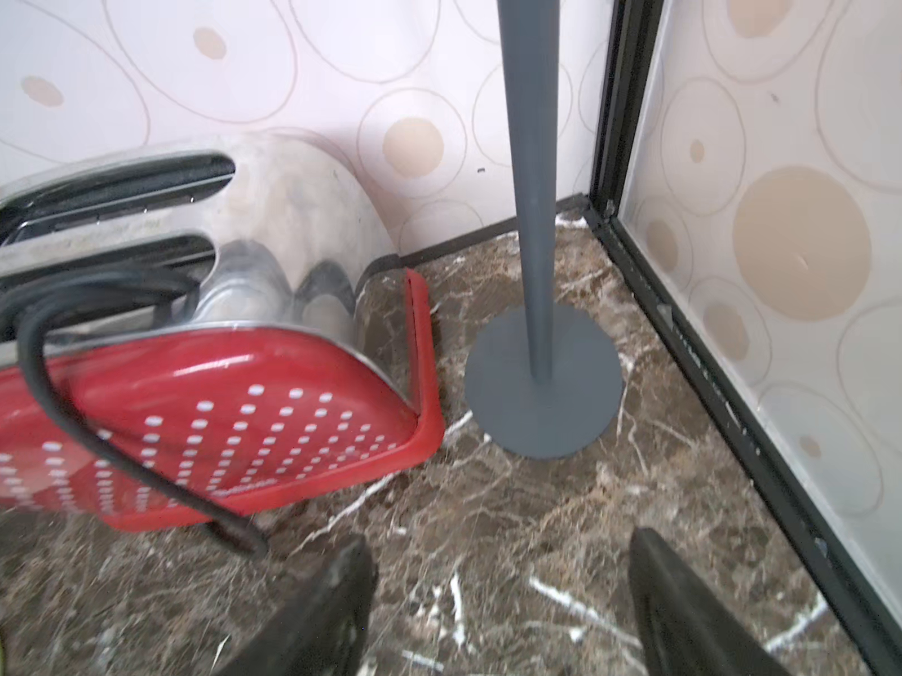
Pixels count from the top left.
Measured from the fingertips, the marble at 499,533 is 21.1 cm away.
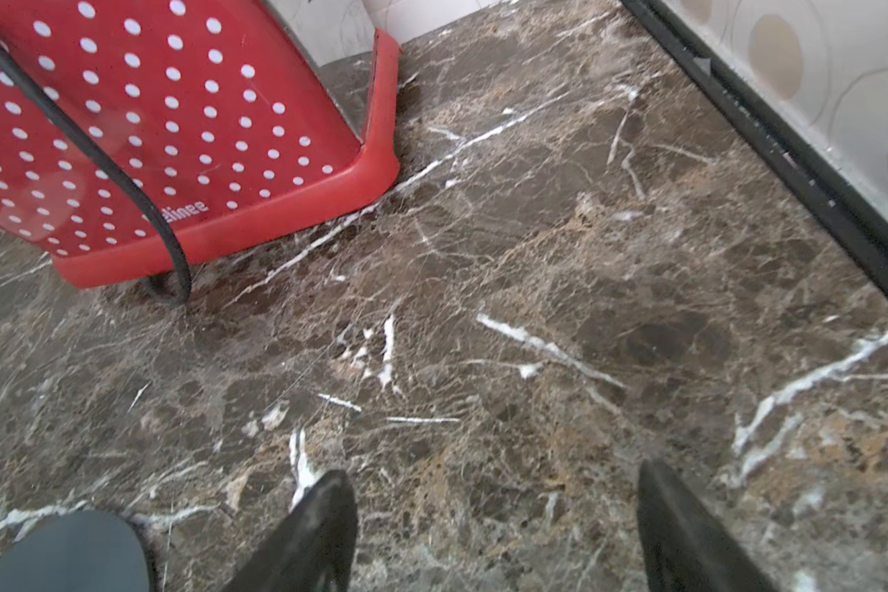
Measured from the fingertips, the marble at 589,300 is 15.0 cm away.
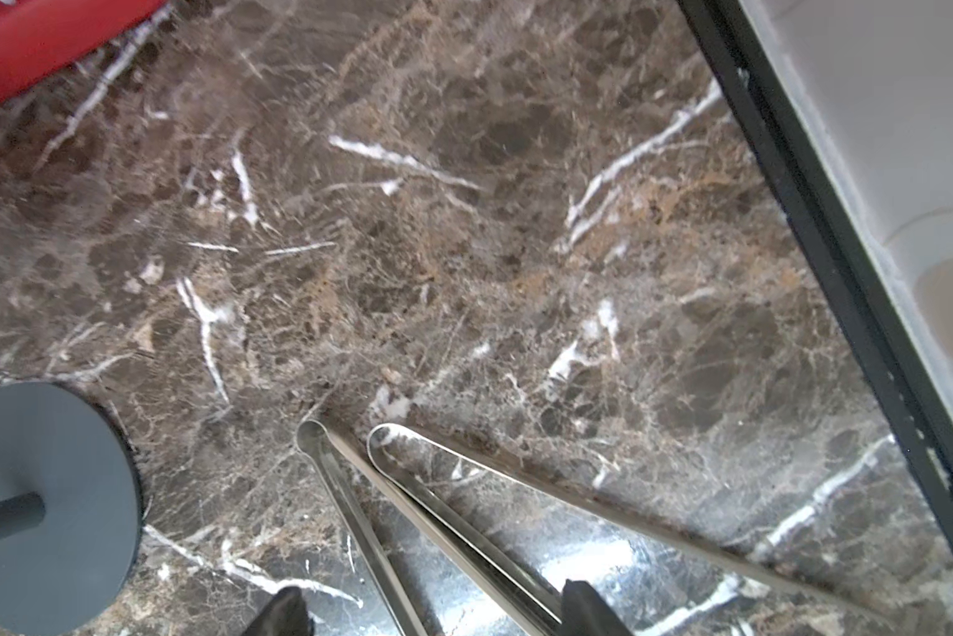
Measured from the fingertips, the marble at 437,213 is 17.4 cm away.
